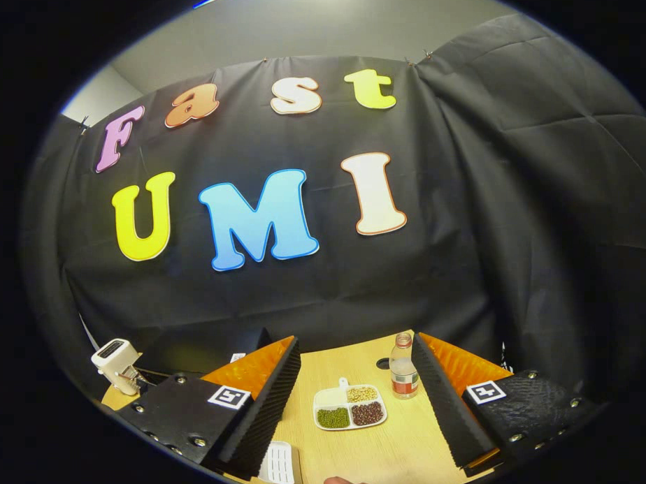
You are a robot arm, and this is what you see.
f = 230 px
the spot at pixel x=305, y=163 distance to camera: 0.680 meters
the spot at pixel x=268, y=208 ↔ the spot at pixel x=521, y=348 distance: 0.944 meters
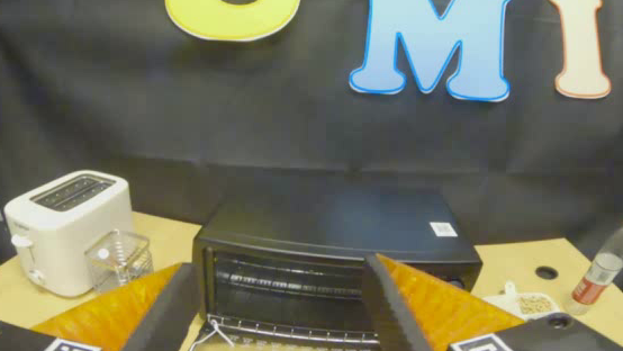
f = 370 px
the spot at pixel x=16, y=281 distance to camera: 0.460 meters
the spot at pixel x=16, y=281 ↔ the spot at pixel x=439, y=21 distance: 1.013 meters
